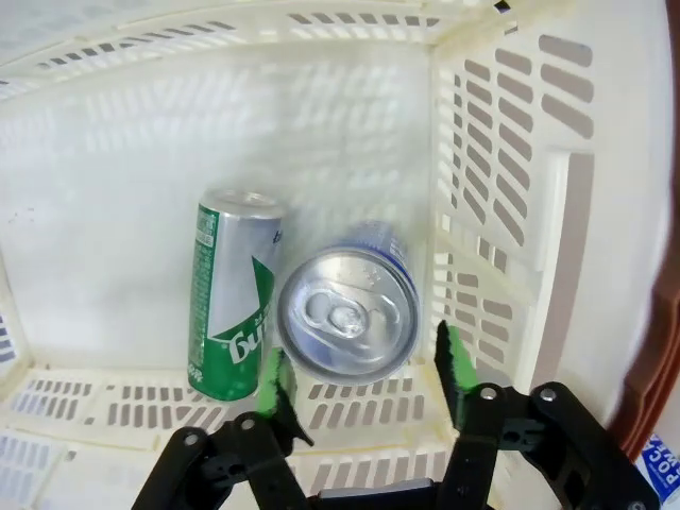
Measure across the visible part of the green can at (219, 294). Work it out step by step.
Real span ≈ 4.9 cm
Opposite edges: (191, 292), (270, 300)
Span in pixels = sqrt((270 - 191)^2 + (300 - 292)^2) = 79 px
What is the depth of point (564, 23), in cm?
9.4
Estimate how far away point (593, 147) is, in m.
0.095
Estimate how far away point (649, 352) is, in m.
0.075
